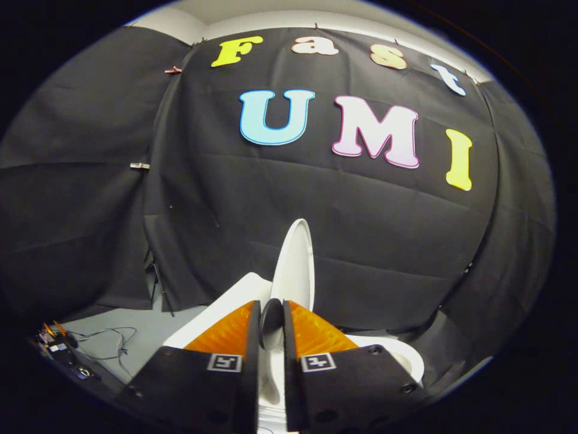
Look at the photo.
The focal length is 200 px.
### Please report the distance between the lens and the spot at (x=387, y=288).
About 711 millimeters from the camera.

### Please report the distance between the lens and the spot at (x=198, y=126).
About 768 millimeters from the camera.

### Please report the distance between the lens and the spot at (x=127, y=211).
About 824 millimeters from the camera.

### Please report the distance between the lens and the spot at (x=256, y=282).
About 451 millimeters from the camera.

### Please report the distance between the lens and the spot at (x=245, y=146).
About 737 millimeters from the camera.

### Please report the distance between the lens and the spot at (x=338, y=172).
About 678 millimeters from the camera.

